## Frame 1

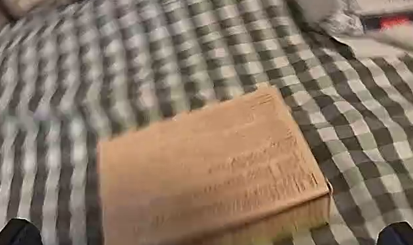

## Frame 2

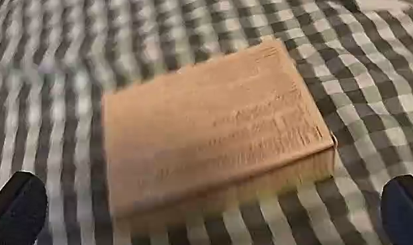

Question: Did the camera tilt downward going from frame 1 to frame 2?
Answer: yes

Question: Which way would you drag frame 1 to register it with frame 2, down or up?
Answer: up

